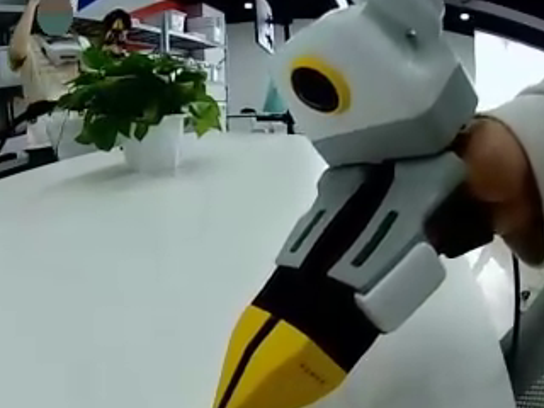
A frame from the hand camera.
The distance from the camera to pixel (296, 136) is 165 cm.
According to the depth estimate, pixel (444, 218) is 13 cm from the camera.
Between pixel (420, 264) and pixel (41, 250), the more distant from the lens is pixel (41, 250).
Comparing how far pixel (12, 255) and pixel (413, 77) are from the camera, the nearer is pixel (413, 77).
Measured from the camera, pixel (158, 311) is 23 cm away.
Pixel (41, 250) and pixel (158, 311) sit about 21 cm from each other.
